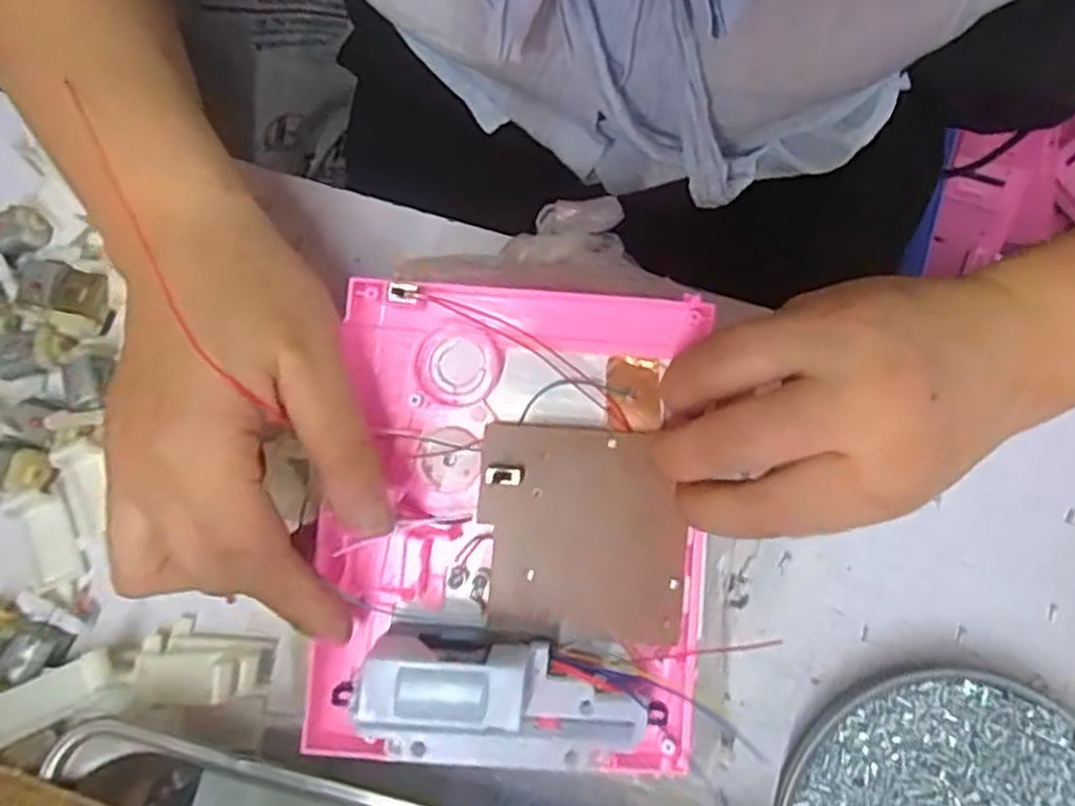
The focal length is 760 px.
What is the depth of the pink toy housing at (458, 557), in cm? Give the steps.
Opposite edges: (504, 285), (504, 770)
Real span ≈ 17.0 cm
Span in the image = 770 − 285 = 485 px
Depth = focal length × real span ÷ span in the image = 760 × 17.0 ÷ 485 = 26.6 cm
